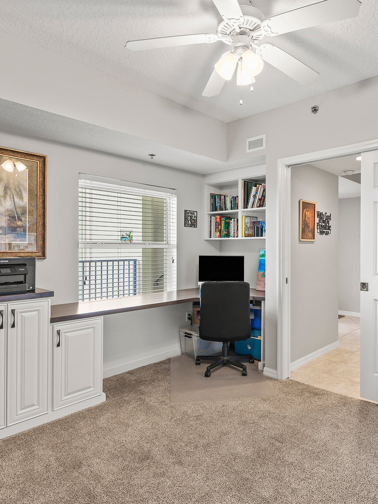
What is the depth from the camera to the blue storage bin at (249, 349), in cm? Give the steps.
Edges: (234, 348), (261, 348)
True size parallel to the image plane ≈ 29.2 cm
Size in pixels = 261 - 234 = 27 px
Focal length ≈ 360 px
Distance = focal length · true size / size in pixels = 360 · 29.2 / 27 = 389.3 cm
